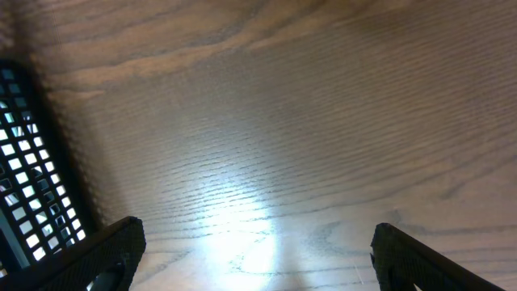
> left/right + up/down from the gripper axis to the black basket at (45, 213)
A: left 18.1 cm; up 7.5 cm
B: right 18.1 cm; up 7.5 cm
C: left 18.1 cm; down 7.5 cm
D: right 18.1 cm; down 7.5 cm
C: left 18.1 cm; down 7.5 cm
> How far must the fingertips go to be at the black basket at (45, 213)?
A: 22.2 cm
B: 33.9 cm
A: 22.2 cm
